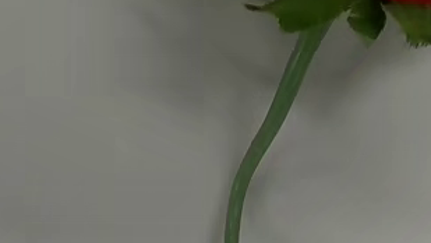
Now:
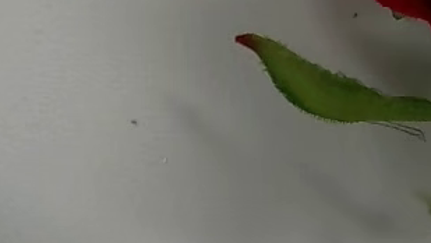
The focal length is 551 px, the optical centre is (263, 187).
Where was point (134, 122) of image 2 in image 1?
[113, 21]
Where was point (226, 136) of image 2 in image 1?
[168, 27]
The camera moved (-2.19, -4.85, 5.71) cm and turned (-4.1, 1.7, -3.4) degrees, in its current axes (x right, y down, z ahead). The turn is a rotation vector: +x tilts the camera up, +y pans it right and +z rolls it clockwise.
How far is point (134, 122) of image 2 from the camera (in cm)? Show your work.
Same point in image 1: (113, 21)
Lens distortion: small
Corrected for the turn = (113, 21) rotated by (4.1, -1.7, 3.4) degrees = (103, -34)
Parallax in y = -34 - 122 = -156 px
Pixels from centre = -34 - 187 = -221 px
Depth = (focal length * move down - pixels from centre * move ahead) / parallax = (551 * (-4.85) - (-221) * 5.71) / (-156) = (-2672.35 - (-1261.91)) / (-156) = -1410.44 / (-156) = 9.0 cm
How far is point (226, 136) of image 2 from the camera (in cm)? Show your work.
Same point in image 1: (168, 27)
Lens distortion: small
Corrected for the turn = (168, 27) rotated by (4.1, -1.7, 3.4) degrees = (160, -24)
Parallax in y = -24 - 136 = -160 px
Pixels from centre = -24 - 187 = -211 px
Depth = (focal length * move down - pixels from centre * move ahead) / parallax = (551 * (-4.85) - (-211) * 5.71) / (-160) = (-2672.35 - (-1204.81)) / (-160) = -1467.54 / (-160) = 9.2 cm
